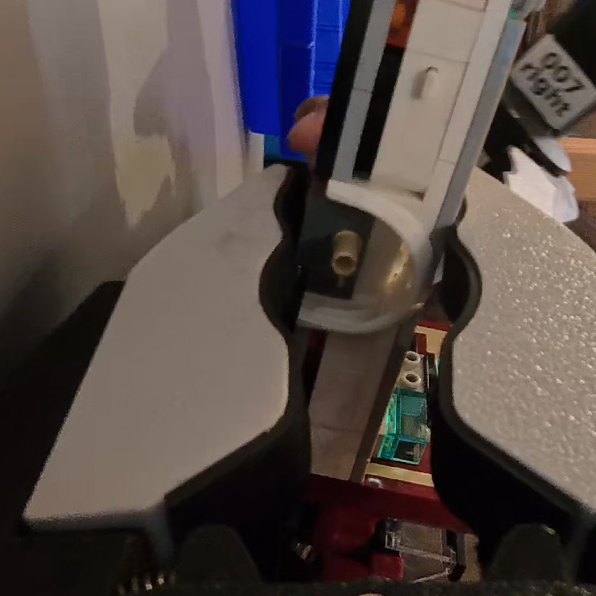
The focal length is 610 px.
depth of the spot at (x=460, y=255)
9.6 centimetres
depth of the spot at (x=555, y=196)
23.5 centimetres
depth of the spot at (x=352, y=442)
13.1 centimetres
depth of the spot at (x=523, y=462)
6.7 centimetres
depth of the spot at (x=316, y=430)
12.9 centimetres
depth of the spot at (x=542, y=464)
6.7 centimetres
